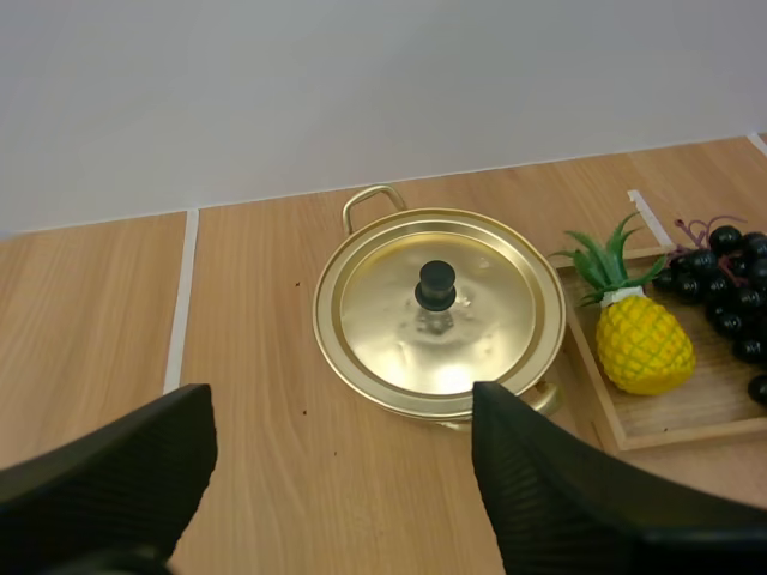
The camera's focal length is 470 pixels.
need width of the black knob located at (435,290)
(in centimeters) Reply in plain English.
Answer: The black knob located at (435,290) measures 2.3 cm across.
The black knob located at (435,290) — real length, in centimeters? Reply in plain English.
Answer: The maximum extent of the black knob located at (435,290) is roughly 3.4 cm.
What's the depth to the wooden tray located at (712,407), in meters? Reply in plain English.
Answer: Measured from the camera, the wooden tray located at (712,407) is 0.331 m away.
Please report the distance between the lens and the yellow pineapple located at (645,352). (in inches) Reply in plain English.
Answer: The z-distance from the camera to the yellow pineapple located at (645,352) is 11.8 in.
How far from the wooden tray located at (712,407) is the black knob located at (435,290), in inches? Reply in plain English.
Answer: distance from the black knob located at (435,290) to the wooden tray located at (712,407) is roughly 8.7 in
